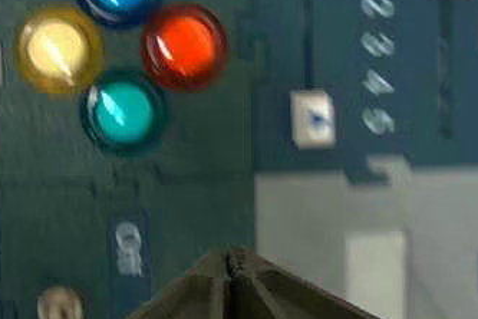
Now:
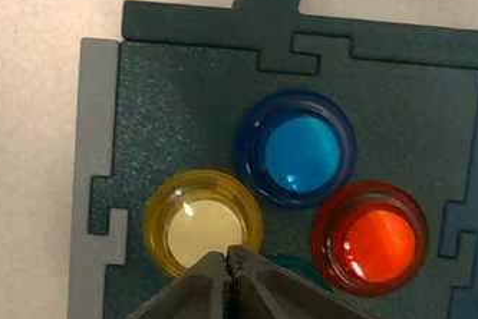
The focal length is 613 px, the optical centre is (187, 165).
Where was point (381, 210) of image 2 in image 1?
[189, 24]
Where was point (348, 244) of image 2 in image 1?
[168, 52]
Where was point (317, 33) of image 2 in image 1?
out of view
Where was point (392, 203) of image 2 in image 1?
[197, 18]
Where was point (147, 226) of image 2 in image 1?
[15, 53]
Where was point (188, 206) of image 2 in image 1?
[41, 28]
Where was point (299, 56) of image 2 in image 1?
out of view
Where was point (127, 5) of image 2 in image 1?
out of view
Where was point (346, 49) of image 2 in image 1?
out of view
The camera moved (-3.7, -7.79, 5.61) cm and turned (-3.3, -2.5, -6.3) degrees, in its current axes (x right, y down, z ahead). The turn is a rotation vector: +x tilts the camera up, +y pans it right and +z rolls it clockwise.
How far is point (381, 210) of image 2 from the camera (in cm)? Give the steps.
In image 1: (189, 24)
Lens distortion: small
Without the rotation = (189, 24) rotated by (3.3, 2.5, 6.3) degrees = (234, -11)
Disparity in y = -11 - 210 = -221 px
Pixels from centre = -11 - 165 = -176 px
Depth = (focal length * move down - pixels from centre * move ahead) / disparity = (613 * (-7.79) - (-176) * 5.61) / (-221) = (-4775.27 - (-987.36)) / (-221) = -3787.91 / (-221) = 17.1 cm
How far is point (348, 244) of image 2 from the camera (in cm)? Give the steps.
In image 1: (168, 52)
Lens distortion: small
Without the rotation = (168, 52) rotated by (3.3, 2.5, 6.3) degrees = (209, 15)
Disparity in y = 15 - 244 = -229 px
Pixels from centre = 15 - 165 = -150 px
Depth = (focal length * move down - pixels from centre * move ahead) / disparity = (613 * (-7.79) - (-150) * 5.61) / (-229) = (-4775.27 - (-841.5)) / (-229) = -3933.77 / (-229) = 17.2 cm
